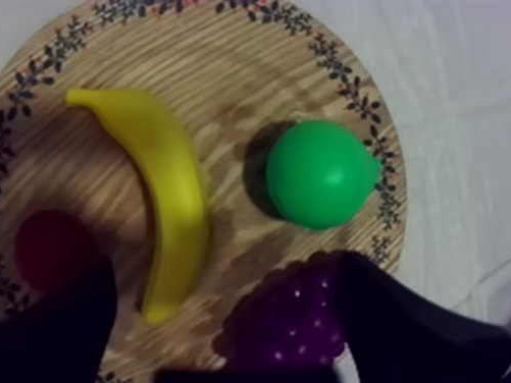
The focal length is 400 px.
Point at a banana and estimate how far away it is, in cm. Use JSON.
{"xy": [139, 121], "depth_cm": 22.7}
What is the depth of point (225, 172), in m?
0.270
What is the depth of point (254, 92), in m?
0.271
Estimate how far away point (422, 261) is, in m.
0.311
